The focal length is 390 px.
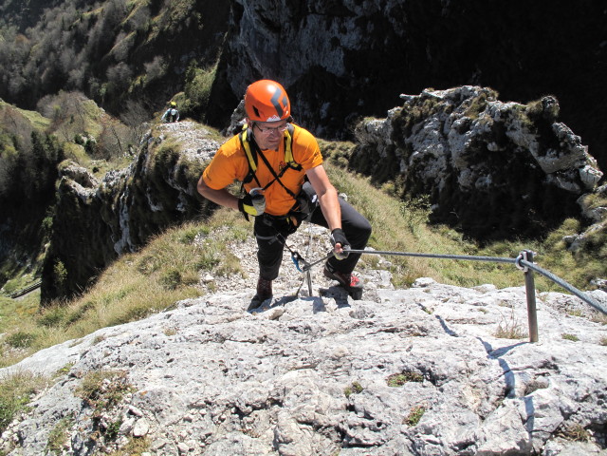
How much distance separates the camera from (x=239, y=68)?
53.8 m

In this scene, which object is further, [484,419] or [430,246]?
[430,246]

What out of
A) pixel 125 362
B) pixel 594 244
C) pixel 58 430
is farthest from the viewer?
pixel 594 244

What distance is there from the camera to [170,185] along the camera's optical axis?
1867 centimetres

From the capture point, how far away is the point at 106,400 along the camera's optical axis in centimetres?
387

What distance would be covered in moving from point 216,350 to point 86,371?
1561 mm

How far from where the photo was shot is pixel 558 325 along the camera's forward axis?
4016 millimetres

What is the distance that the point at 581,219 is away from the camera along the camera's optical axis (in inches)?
513

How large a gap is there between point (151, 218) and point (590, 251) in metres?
18.8

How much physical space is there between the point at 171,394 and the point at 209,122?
57651mm

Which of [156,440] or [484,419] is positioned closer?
[484,419]

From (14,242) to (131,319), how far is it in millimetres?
90630

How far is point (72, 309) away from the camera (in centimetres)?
929

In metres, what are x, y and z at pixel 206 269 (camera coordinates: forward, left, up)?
(9.18, 2.32, -0.98)

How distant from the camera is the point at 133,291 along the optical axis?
29.2 ft

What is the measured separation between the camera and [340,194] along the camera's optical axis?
1242cm

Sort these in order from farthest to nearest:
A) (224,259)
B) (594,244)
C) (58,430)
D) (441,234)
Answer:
(441,234)
(594,244)
(224,259)
(58,430)

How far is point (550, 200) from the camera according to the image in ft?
45.3

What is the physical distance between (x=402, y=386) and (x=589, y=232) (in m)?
12.0

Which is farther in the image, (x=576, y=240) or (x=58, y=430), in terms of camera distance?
(x=576, y=240)

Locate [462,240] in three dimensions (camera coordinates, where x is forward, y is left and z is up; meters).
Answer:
(14.71, -6.06, -0.49)

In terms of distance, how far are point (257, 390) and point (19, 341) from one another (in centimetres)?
724

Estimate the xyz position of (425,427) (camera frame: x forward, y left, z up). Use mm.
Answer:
(2943, -931, -1524)
